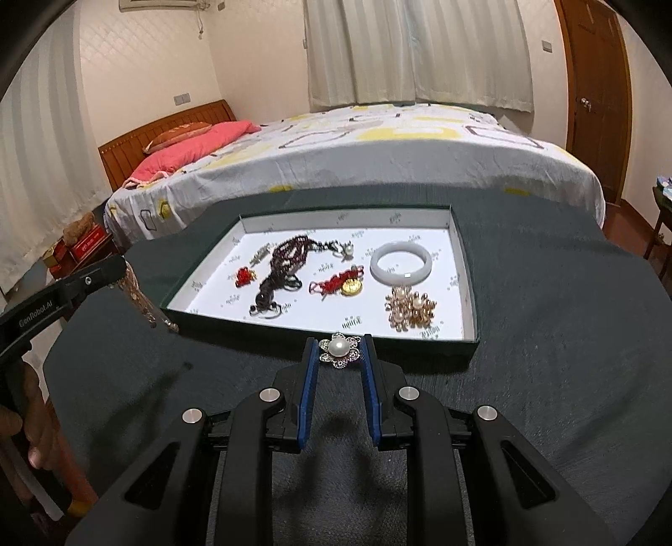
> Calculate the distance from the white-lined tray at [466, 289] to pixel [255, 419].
Approx. 20.4 centimeters
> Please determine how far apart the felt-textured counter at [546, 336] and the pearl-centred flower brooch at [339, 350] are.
Approx. 19.7 centimeters
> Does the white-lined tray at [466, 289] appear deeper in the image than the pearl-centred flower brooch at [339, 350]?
Yes
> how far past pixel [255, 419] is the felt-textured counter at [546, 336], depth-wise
Approx. 11.1 centimeters
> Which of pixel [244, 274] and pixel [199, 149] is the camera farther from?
Pixel [199, 149]
